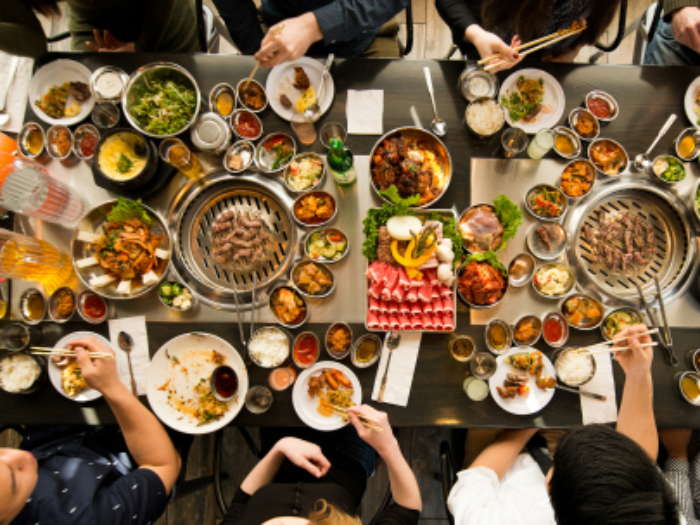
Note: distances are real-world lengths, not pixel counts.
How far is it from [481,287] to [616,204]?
103 cm

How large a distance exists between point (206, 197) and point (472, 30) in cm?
187

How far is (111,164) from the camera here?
99.7 inches

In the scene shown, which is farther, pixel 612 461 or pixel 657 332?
pixel 657 332

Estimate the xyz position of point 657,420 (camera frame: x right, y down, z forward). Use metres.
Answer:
(1.70, 0.87, 2.16)

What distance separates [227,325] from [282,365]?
38 centimetres

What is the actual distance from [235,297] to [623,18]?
10.0 feet

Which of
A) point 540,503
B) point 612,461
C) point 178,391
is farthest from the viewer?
point 178,391

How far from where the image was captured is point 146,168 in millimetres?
2446

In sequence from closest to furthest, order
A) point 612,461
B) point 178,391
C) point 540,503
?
point 612,461, point 540,503, point 178,391

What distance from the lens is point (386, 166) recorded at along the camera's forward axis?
236cm

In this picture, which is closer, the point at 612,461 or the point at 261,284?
the point at 612,461

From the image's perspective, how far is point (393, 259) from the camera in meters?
2.26

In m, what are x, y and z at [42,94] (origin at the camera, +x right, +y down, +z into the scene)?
(-1.70, -0.96, 2.70)

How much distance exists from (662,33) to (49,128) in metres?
3.97

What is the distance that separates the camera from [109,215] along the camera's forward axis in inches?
96.4

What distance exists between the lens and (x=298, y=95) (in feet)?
8.32

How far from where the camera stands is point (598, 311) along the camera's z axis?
2246 mm

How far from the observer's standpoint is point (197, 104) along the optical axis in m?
2.51

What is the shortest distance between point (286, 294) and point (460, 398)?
3.66ft

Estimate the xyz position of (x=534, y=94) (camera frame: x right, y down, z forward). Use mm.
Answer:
(1095, -996, 2380)

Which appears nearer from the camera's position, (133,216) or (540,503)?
(540,503)

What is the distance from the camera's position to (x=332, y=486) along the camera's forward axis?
7.82ft
